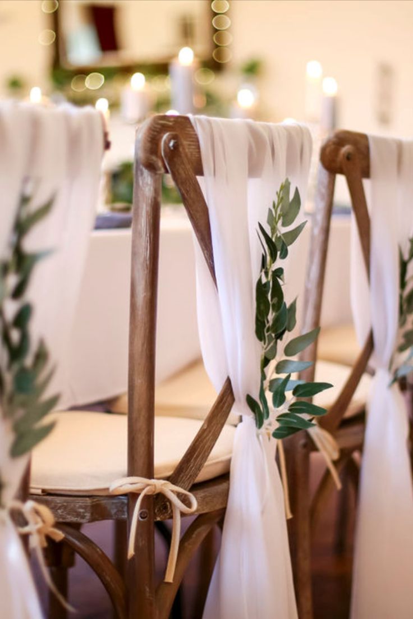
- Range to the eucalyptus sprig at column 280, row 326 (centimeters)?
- Depth: 159.5cm.
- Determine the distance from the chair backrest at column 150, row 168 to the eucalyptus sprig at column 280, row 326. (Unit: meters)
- 0.265m
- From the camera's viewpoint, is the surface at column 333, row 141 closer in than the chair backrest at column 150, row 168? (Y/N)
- N
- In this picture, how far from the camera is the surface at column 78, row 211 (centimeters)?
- The camera is 136.8cm from the surface at column 78, row 211.
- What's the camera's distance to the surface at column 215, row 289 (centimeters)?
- About 157.5cm.
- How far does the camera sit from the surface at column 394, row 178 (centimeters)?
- It's 180.7cm away.
